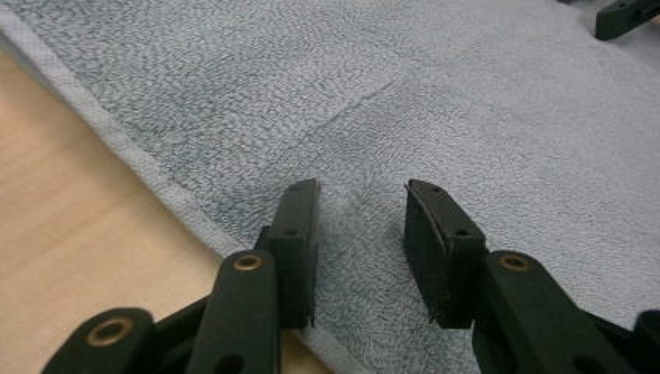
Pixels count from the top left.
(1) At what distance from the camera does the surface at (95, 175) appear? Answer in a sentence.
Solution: The distance from the camera to the surface at (95, 175) is 0.115 m.
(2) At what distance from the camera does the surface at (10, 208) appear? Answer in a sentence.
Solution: The distance from the camera to the surface at (10, 208) is 0.107 m.
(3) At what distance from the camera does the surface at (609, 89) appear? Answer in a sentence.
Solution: The distance from the camera to the surface at (609, 89) is 0.224 m.
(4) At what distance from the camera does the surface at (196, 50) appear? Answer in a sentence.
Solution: The distance from the camera to the surface at (196, 50) is 0.155 m.
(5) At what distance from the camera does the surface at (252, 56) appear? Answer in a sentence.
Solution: The distance from the camera to the surface at (252, 56) is 0.165 m.
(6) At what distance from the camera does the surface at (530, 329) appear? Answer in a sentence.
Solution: The distance from the camera to the surface at (530, 329) is 0.053 m.
